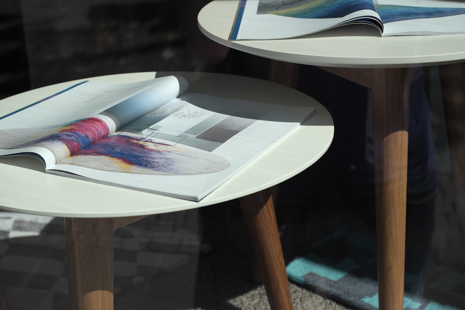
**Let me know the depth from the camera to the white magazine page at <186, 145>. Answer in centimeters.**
I'd say 86.6 cm.

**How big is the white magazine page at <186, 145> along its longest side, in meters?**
0.310 m or so.

